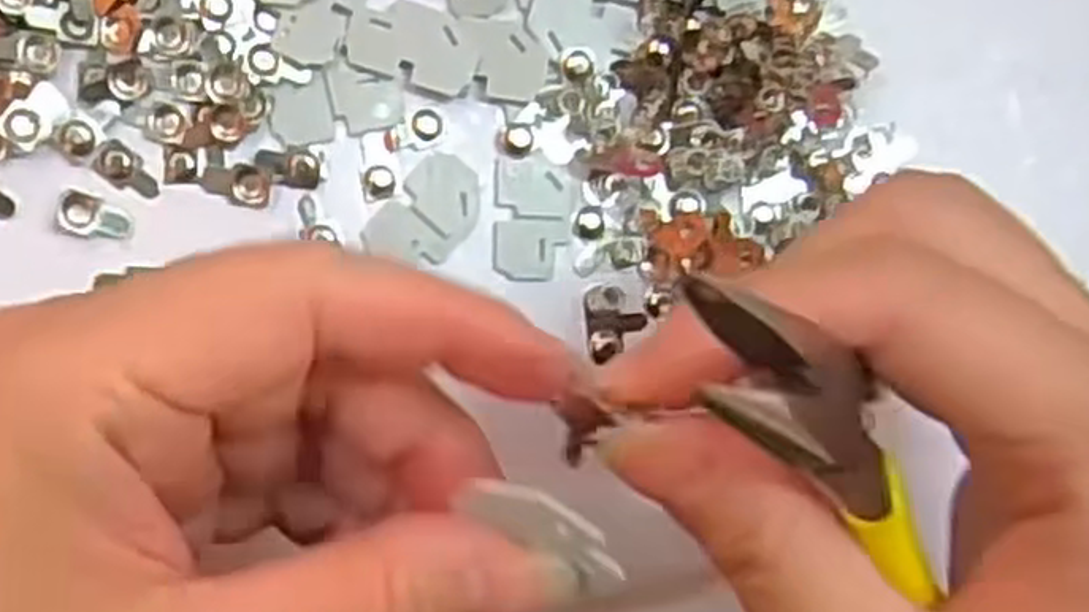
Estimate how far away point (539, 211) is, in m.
0.235
